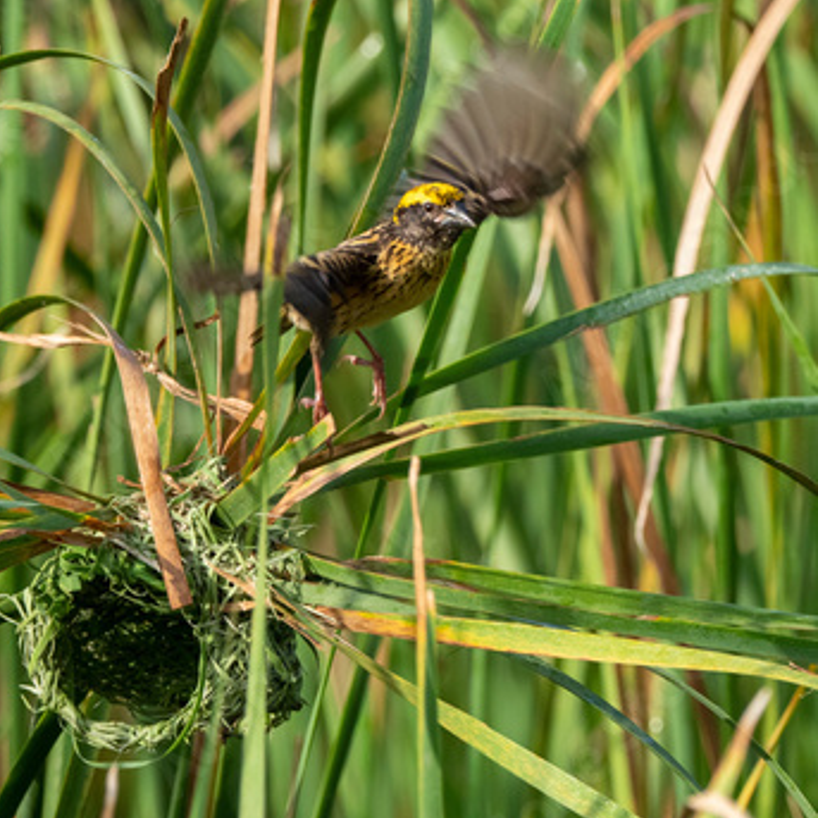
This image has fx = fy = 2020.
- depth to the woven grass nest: 662 mm
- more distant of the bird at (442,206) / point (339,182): point (339,182)
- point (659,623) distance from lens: 584 mm
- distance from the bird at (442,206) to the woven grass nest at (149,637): 207 mm
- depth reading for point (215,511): 643 mm
